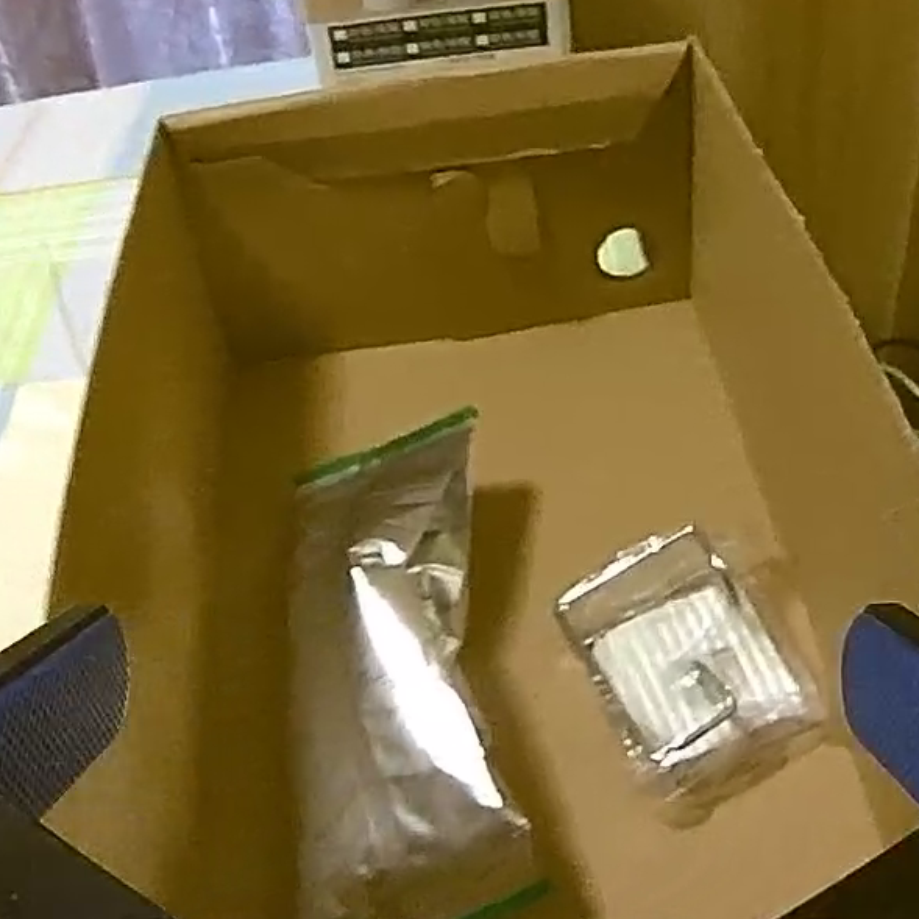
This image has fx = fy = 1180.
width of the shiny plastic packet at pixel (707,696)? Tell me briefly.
Roughly 5.9 cm.
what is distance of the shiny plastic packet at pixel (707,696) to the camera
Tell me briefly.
34.7 cm, roughly.
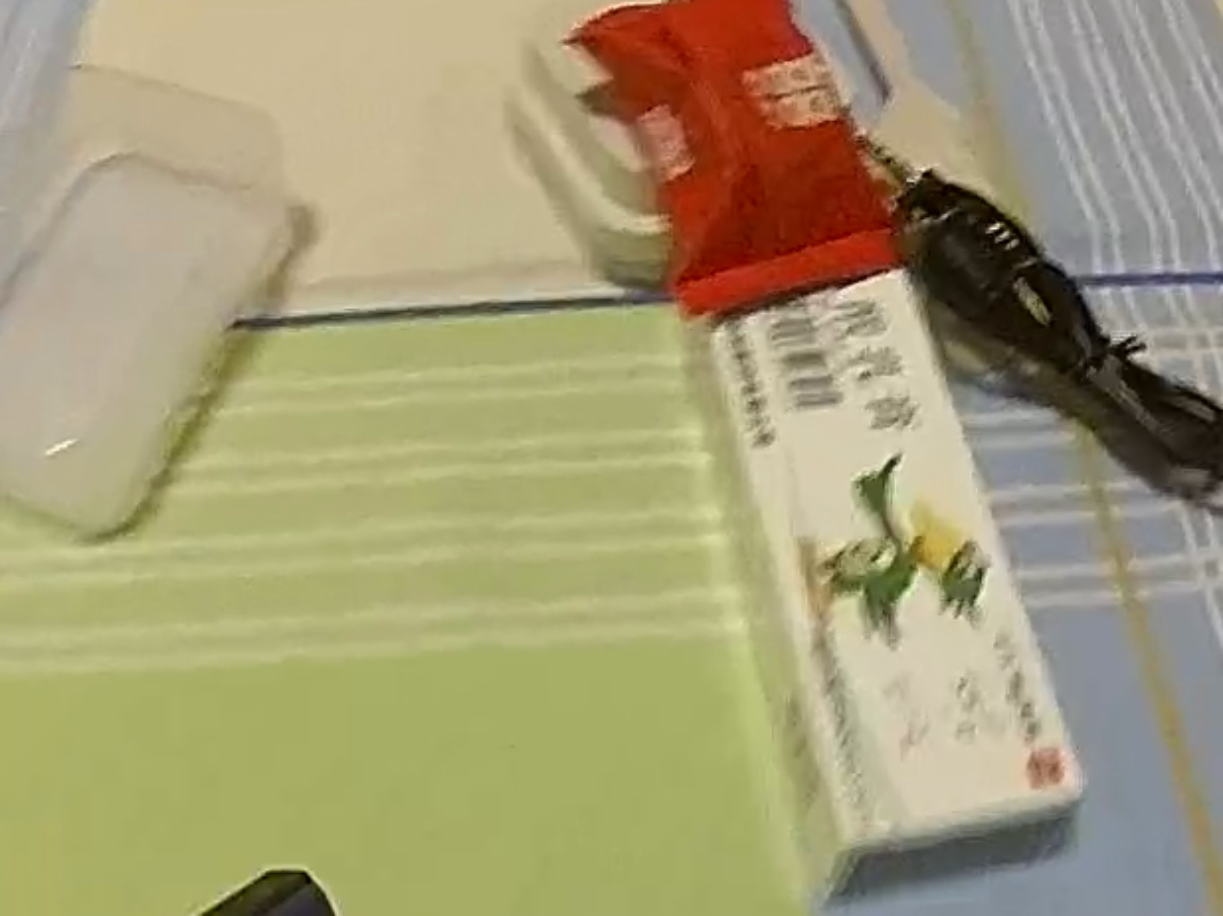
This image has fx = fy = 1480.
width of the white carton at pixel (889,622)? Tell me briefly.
Roughly 4.2 cm.
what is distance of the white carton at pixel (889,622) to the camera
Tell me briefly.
23.2 cm, roughly.
